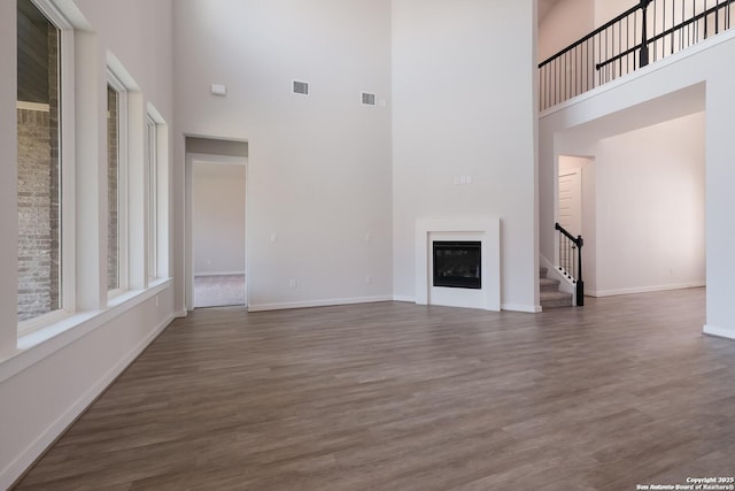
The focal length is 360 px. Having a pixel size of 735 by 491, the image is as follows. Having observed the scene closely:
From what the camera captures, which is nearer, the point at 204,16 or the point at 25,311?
the point at 25,311

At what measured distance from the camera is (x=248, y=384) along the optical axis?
2822 mm

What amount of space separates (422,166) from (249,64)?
323 centimetres

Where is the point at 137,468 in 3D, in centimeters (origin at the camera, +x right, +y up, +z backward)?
(-112, -108, -177)

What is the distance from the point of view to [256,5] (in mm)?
5762

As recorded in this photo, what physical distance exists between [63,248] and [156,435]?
4.89 feet

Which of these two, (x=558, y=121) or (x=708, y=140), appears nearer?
(x=708, y=140)

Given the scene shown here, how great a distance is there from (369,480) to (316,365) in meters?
1.66

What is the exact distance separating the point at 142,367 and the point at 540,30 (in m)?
10.4

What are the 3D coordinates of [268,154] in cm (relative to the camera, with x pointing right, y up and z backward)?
(-161, 147, -588)

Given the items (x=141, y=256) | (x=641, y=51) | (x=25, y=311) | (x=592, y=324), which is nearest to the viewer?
(x=25, y=311)

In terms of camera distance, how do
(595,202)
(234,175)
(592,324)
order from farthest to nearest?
(234,175) → (595,202) → (592,324)

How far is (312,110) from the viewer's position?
20.1 ft

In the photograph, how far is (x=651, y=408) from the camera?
2.33m

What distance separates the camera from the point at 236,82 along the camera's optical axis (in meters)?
5.68

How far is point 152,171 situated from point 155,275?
1360 mm

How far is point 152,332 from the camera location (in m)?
4.12

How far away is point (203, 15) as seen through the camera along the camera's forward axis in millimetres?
5477

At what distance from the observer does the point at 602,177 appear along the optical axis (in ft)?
22.6

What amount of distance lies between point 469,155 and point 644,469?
195 inches

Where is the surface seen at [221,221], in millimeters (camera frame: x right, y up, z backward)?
(-4686, 772, -11641)

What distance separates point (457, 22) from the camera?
6.06m

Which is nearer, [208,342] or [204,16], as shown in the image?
[208,342]
